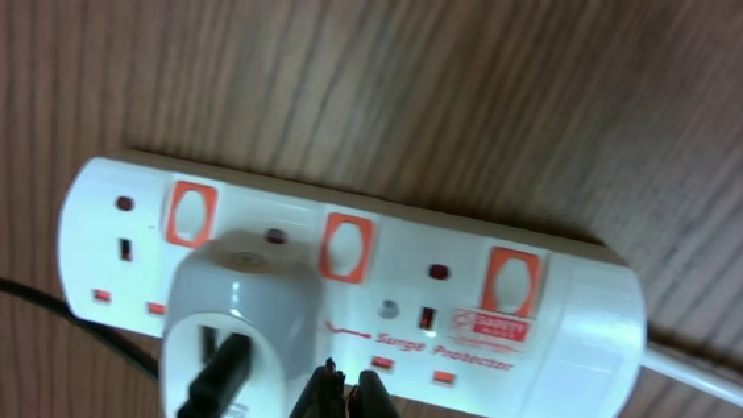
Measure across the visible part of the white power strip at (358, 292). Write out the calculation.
Physical size ≈ 20.3 cm
Edges: (59, 228), (641, 353)
Size in the image = √((641 − 59)² + (353 − 228)²) = 595 px
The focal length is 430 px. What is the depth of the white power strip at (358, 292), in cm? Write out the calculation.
Distance from the camera = focal length × physical size ÷ size in the image = 430 × 20.3 ÷ 595 = 14.7 cm
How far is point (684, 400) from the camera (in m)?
0.168
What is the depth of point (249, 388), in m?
0.122
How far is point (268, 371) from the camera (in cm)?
11.8
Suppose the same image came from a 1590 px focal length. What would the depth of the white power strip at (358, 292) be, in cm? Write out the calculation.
Distance from the camera = focal length × physical size ÷ size in the image = 1590 × 20.3 ÷ 595 = 54.2 cm
